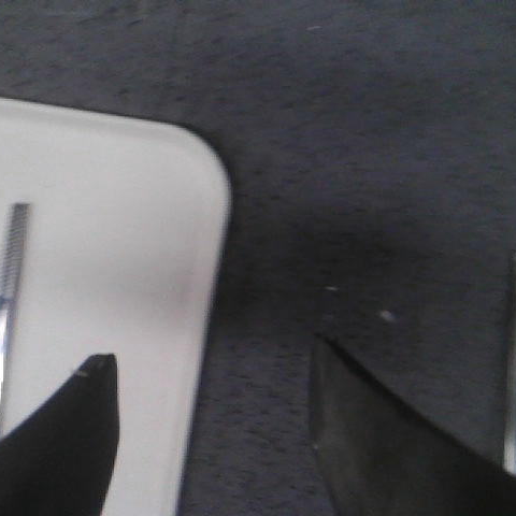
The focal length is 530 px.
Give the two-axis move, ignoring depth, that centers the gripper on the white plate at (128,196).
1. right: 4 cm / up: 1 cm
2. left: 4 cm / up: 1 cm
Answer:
2
